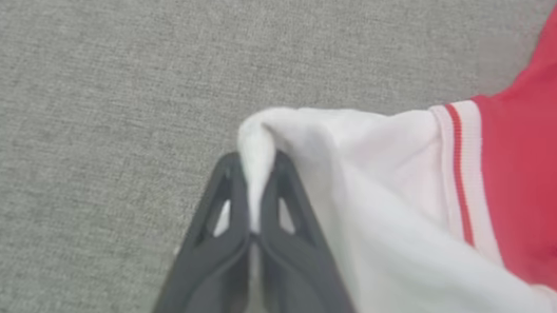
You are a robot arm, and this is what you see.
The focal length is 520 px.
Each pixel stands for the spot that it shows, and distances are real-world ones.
- straight-line distance point [386, 74] to point [540, 115]: 6.2 cm
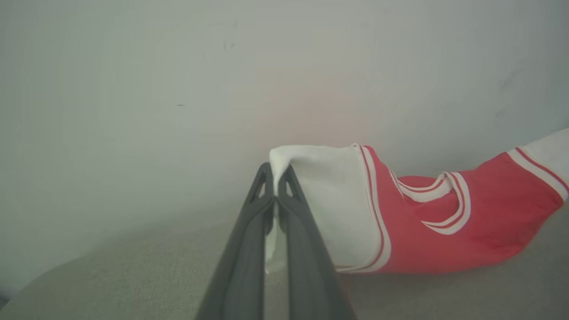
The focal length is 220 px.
- straight-line distance point [444, 42] to point [92, 275]: 73.7 cm
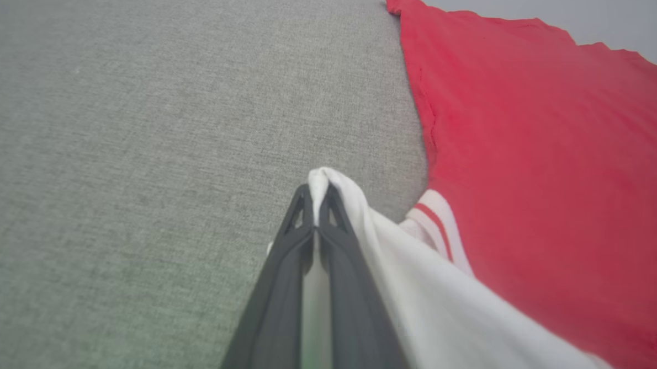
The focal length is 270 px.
- straight-line distance point [522, 193] to point [198, 276]: 15.8 cm
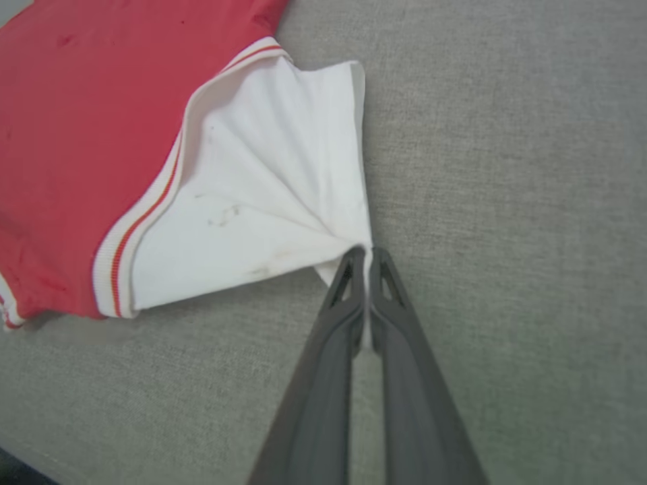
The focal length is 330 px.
- straight-line distance point [629, 40] to point [99, 192]: 28.4 cm
